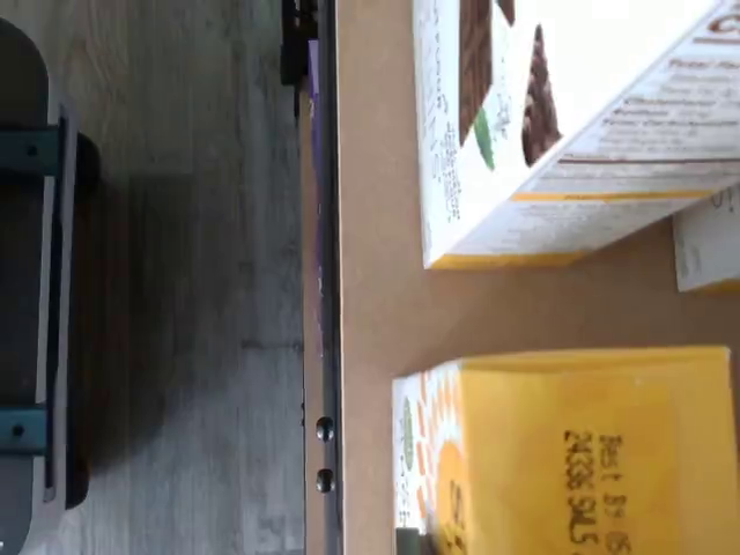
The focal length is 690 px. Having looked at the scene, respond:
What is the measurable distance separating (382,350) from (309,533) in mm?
692

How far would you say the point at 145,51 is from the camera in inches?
39.32

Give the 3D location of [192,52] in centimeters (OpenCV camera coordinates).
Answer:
(-26.9, -34.1, 100.7)

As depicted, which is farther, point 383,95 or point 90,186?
point 90,186

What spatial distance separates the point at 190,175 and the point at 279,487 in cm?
44.6

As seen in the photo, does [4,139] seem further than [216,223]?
No

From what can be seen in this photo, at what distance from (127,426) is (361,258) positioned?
769 mm

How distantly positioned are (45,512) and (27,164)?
1.001 feet

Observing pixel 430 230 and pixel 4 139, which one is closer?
pixel 430 230

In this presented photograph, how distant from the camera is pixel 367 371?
9.48 inches

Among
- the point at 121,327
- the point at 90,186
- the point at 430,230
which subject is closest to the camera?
the point at 430,230

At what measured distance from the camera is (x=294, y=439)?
0.940 meters

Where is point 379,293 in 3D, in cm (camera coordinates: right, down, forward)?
(0.0, 0.1, 24.5)

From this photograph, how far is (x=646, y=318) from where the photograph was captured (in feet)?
0.835

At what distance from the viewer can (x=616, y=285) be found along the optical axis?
255 millimetres

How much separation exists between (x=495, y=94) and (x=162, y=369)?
856mm

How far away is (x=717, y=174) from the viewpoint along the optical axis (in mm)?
144

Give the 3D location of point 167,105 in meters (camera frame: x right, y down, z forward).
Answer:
(-0.301, -0.260, 0.991)

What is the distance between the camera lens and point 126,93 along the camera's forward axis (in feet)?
3.236

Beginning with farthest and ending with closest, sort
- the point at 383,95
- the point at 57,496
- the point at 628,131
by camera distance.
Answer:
the point at 57,496 > the point at 383,95 > the point at 628,131

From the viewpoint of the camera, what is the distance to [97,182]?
2.916 feet

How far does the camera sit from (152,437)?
91.9cm

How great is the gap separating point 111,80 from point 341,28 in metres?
0.838
